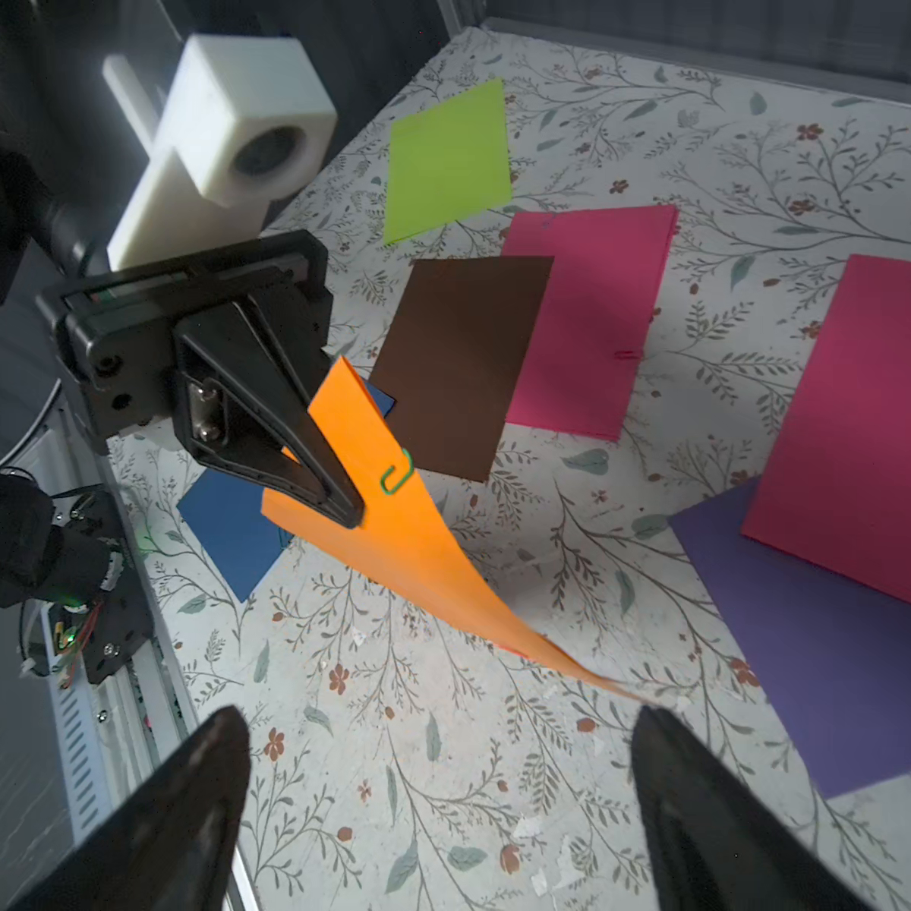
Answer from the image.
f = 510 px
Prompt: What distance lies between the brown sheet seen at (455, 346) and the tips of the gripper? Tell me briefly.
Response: Around 39.3 centimeters, I'd say.

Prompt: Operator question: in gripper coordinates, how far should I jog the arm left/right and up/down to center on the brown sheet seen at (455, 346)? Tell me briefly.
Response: Move 0.5 centimeters right and 4.2 centimeters down.

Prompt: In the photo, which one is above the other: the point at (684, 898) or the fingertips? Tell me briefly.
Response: In the photo, the fingertips are above the point at (684, 898).

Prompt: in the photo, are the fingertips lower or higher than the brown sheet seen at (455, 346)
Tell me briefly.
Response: The fingertips are lower in the photo.

